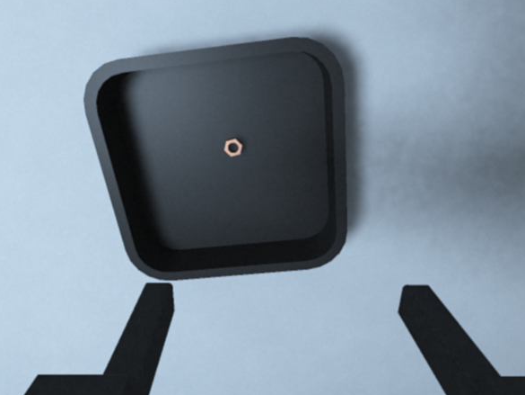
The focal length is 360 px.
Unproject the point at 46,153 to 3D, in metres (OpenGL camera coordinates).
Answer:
(-0.138, 0.028, -0.225)

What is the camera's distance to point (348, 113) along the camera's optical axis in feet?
0.704

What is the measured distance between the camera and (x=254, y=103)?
209mm

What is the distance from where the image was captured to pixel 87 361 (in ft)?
0.961

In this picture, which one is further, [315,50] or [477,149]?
[477,149]

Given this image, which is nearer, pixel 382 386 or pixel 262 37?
pixel 262 37

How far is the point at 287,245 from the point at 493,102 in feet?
0.491

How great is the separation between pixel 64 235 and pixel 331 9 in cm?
22.5

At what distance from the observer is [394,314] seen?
10.70 inches

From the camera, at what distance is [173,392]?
12.05 inches

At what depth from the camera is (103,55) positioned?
202 mm

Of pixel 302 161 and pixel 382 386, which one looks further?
pixel 382 386

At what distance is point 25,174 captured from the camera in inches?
9.06

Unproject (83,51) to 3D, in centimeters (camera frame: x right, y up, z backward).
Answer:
(-10.3, 8.3, -20.2)

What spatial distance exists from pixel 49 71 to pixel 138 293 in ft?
0.528

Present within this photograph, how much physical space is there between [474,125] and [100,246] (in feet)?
0.843

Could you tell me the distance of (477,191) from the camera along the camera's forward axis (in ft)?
0.765
